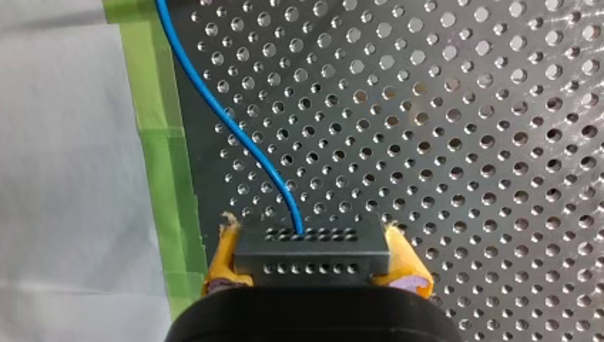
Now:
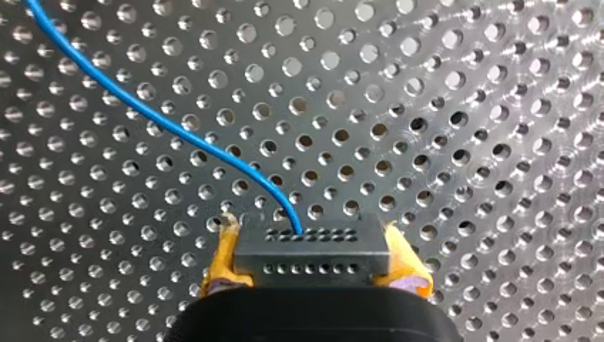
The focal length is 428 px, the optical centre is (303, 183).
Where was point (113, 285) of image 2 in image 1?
hidden
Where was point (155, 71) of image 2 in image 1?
[369, 82]
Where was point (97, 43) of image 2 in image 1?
[326, 59]
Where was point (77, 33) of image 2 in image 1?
[311, 51]
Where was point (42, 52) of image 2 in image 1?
[281, 64]
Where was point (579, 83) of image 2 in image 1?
out of view
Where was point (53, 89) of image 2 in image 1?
[285, 92]
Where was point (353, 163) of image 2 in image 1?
[527, 160]
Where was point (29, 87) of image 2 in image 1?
[267, 91]
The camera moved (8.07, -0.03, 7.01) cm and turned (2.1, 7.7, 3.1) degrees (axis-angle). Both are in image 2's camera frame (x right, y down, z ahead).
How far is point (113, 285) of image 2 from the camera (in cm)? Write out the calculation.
Same point in image 1: hidden, so can't triangulate
Estimated depth ≈ 26.8 cm
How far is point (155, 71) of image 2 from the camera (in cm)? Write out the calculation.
Same point in image 1: (369, 82)
Lens distortion: small
Without the rotation = (369, 82) rotated by (-2.1, -7.7, -3.1) degrees = (306, 98)
Shift in x = 306 - 155 = 151 px
Pixels from centre = 306 - 303 = 3 px
Depth = (focal length · move right - pixels from centre · move ahead) / shift = (428 · 8.07 - 3 · 7.01) / 151 = (3453.96 - 21.03) / 151 = 3432.93 / 151 = 22.7 cm
